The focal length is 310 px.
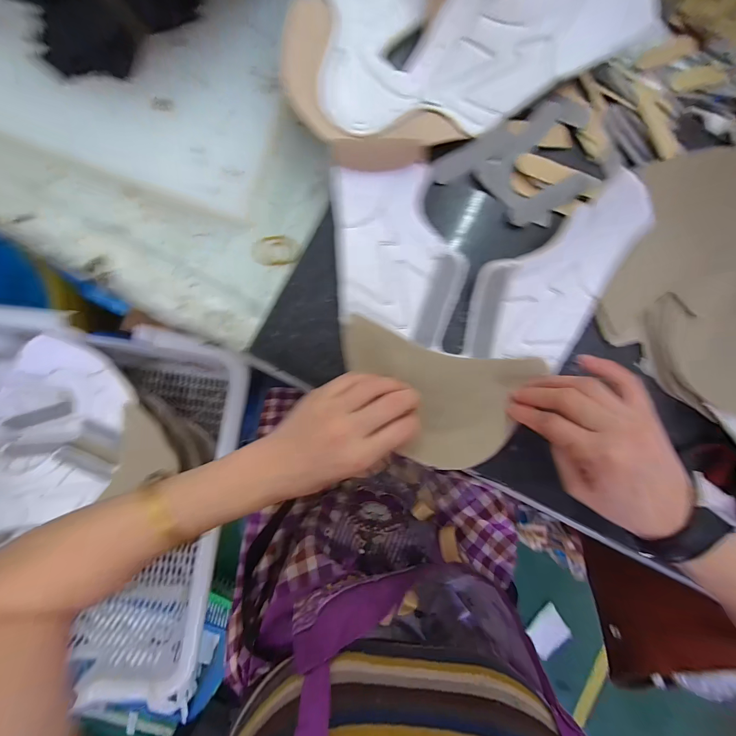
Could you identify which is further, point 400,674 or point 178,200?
point 178,200

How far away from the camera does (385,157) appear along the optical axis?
24.7cm

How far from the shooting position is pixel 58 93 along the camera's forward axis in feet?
0.77

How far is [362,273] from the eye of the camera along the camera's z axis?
10.34 inches

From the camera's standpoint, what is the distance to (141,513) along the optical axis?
226mm

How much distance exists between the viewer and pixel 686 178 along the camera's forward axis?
1.251 ft

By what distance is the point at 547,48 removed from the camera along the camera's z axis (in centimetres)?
25.9

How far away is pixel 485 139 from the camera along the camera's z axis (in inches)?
10.70

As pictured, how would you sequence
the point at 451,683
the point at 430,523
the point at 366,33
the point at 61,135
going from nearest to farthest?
the point at 451,683
the point at 61,135
the point at 366,33
the point at 430,523

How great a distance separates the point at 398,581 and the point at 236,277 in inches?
11.53

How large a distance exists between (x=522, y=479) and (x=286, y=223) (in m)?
0.31

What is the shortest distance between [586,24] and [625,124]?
0.09m

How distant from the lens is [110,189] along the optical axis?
0.842 ft

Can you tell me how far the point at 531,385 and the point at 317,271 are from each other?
0.20m

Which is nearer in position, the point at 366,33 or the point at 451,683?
the point at 451,683

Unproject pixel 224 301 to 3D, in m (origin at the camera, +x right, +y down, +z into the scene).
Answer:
(-0.126, -0.058, 0.275)

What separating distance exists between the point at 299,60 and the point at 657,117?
32.4cm

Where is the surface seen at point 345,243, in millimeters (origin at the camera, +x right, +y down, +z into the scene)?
(-19, -103, 260)

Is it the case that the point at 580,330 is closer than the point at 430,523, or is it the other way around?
the point at 580,330

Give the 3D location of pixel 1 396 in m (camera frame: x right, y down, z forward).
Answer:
(-0.477, 0.037, 0.409)

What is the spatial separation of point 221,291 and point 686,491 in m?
0.38

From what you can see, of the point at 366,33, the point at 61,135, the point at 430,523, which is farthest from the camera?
the point at 430,523

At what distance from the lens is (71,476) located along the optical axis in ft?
1.48
